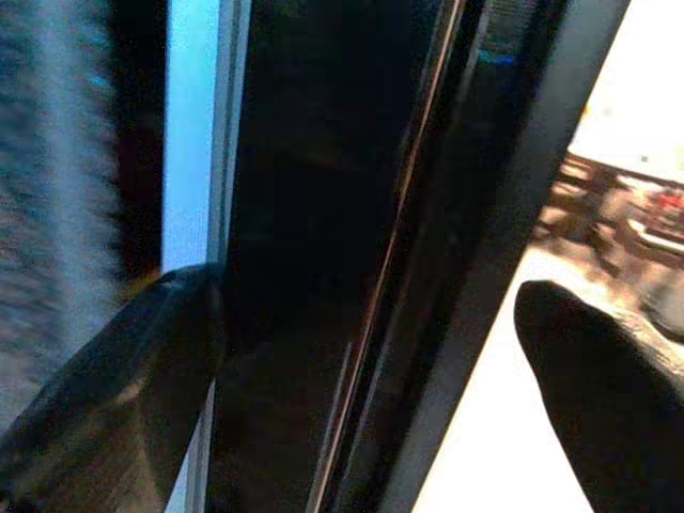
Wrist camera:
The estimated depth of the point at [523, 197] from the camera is 3.3in.
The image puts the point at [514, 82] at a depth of 3.1in.
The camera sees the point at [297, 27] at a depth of 2.9in.
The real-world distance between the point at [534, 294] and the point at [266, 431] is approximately 2.9in.
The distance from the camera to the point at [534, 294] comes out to 3.8in.
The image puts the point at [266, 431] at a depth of 4.3in.
